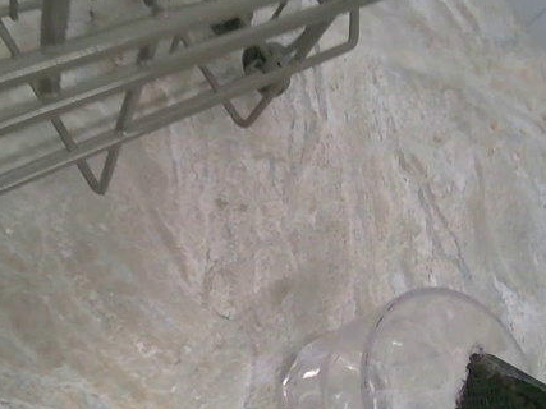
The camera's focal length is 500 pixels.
distance left right from fingers to the dish rack located at (233,42)? Report lengths in inches. Just the number. Count right as positive.
Answer:
0.1
Tool tip moves 7.4 inches along its heading. Still short of the dish rack located at (233,42) afterwards? Reply YES or NO.
Answer:
NO
tell me up or down in the wrist image to point at the dish rack located at (233,42)
Answer:
up
